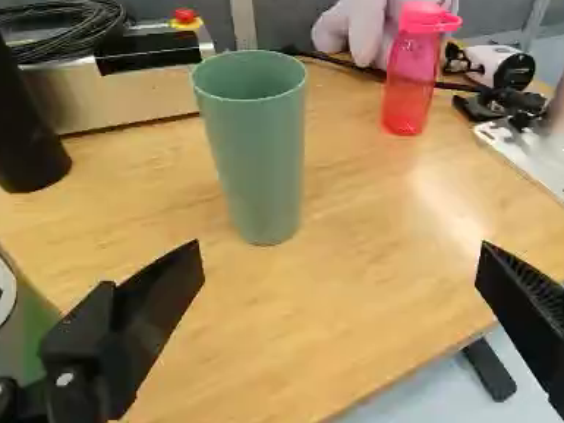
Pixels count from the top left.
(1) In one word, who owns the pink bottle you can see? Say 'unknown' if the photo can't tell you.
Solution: Unknown
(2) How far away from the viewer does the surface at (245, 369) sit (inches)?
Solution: 11.1 inches
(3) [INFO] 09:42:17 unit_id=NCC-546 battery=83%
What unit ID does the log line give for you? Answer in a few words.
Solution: NCC-546
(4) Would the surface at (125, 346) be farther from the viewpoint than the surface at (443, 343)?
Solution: no
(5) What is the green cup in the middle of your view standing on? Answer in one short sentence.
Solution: It is standing on a wooden table.
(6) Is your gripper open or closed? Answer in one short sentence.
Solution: My gripper is open.
